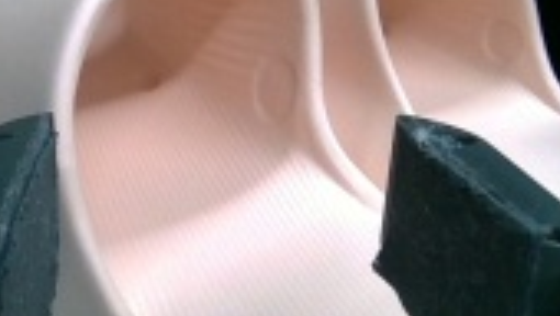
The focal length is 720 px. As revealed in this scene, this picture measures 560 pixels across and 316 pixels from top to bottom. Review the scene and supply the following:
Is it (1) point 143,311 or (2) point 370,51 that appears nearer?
(1) point 143,311

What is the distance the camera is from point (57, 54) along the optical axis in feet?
0.370

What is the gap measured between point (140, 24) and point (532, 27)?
13.1 cm

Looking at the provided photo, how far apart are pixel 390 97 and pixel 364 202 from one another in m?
0.033

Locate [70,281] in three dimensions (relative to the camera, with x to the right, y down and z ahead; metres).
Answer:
(-0.037, 0.022, 0.125)

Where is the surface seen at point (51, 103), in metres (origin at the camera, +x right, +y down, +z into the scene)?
(-0.037, -0.009, 0.112)

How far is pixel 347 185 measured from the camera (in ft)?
0.584

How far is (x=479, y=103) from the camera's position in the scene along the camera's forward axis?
0.246 m

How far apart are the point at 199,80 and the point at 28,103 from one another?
90mm

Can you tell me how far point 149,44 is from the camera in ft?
0.709

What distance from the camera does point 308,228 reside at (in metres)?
0.164

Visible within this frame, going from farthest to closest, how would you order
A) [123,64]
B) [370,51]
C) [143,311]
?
[123,64] → [370,51] → [143,311]

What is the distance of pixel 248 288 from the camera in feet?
0.475

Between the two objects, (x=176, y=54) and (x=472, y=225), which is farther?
(x=176, y=54)

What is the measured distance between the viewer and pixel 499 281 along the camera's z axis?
8.0 centimetres

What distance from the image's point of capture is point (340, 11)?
191 millimetres

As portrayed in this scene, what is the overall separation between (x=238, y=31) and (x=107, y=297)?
93 mm

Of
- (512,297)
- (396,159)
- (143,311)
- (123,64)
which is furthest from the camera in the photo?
(123,64)

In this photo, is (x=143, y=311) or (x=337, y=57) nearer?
(x=143, y=311)

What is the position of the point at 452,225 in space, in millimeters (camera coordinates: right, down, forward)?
(20, 8, 88)

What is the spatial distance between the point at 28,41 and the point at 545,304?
0.092 meters

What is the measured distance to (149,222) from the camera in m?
0.158

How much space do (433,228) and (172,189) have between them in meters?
0.090
